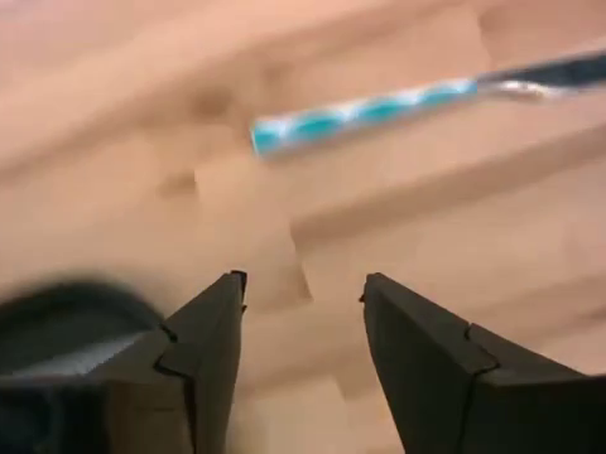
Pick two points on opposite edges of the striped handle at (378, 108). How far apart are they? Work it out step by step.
Real size: about 12.5 cm
Edges: (253, 140), (476, 84)
Apparent size = sqrt((476 - 253)^2 + (140 - 84)^2) = 230 px
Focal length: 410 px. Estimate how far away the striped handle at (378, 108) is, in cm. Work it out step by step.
Depth = focal length * real size / apparent size = 410 * 12.5 / 230 = 22.3 cm
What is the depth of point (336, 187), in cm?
23.0
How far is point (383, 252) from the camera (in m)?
0.23
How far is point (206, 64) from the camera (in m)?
0.24
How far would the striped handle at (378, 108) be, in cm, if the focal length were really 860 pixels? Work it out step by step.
Depth = focal length * real size / apparent size = 860 * 12.5 / 230 = 46.7 cm
